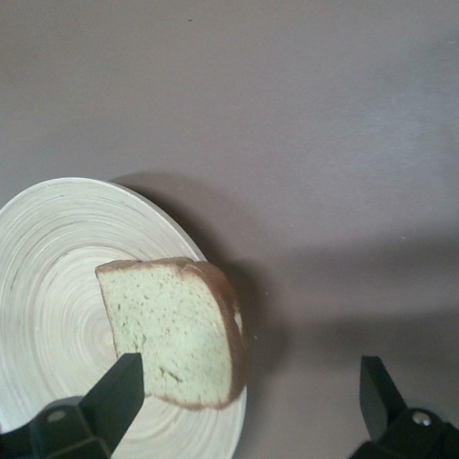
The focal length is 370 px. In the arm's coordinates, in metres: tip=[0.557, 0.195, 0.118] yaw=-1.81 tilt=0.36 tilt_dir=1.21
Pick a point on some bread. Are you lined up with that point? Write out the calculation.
Bread: pixel (173, 330)
Spot straight below the gripper: (321, 298)
Error right in the picture ≈ -0.100 m
Error up in the picture ≈ -0.020 m
Picture right, in the arm's axes = (cos(yaw), sin(yaw)) = (cos(-1.81), sin(-1.81)) = (-0.237, -0.972)
Picture up, in the arm's axes = (-sin(yaw), cos(yaw)) = (0.972, -0.237)
Move = error right · picture right + error up · picture up = -0.100 · (-0.237, -0.972) + (-0.020) · (0.972, -0.237) = (0.004, 0.102) m
New position = tip + move = (0.557, 0.195) + (0.004, 0.102) = (0.561, 0.297) m
Length of the move = √(0.004² + 0.102²) = 0.102 m
Lined up (within 0.02 m)? 0.102 ≥ 0.02, so no
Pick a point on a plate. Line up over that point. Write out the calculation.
Plate: pixel (38, 288)
Spot straight below the gripper: (321, 298)
Error right in the picture ≈ -0.280 m
Error up in the picture ≈ -0.008 m (measured in the arm's xy plane; from this camera angle, the point appears above the landing spot)
Picture right, in the arm's axes = (cos(yaw), sin(yaw)) = (cos(-1.81), sin(-1.81)) = (-0.237, -0.972)
Picture up, in the arm's axes = (-sin(yaw), cos(yaw)) = (0.972, -0.237)
Move = error right · picture right + error up · picture up = -0.280 · (-0.237, -0.972) + (-0.008) · (0.972, -0.237) = (0.059, 0.274) m
New position = tip + move = (0.557, 0.195) + (0.059, 0.274) = (0.616, 0.469) m
Length of the move = √(0.059² + 0.274²) = 0.280 m
Lined up before moving (within 0.02 m)? 0.280 ≥ 0.02, so no
